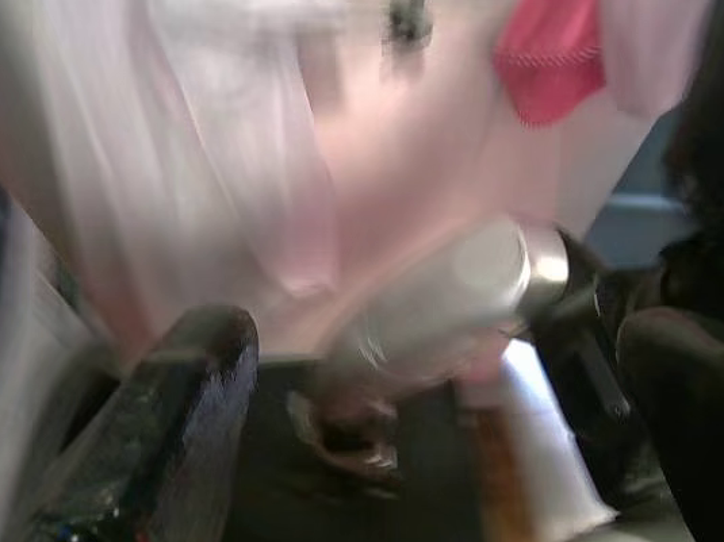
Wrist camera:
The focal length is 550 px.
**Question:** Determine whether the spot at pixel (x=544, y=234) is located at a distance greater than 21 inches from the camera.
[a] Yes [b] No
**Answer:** [b]

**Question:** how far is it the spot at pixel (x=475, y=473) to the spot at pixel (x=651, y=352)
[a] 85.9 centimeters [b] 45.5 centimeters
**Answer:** [a]

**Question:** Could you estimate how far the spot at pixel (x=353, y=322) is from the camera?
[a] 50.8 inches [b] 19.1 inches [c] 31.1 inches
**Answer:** [b]

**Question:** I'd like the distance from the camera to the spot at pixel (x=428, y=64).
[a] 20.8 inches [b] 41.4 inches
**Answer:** [a]

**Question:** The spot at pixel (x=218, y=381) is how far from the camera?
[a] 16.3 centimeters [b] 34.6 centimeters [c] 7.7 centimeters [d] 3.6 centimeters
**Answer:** [c]

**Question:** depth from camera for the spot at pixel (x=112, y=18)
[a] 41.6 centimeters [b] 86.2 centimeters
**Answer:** [a]

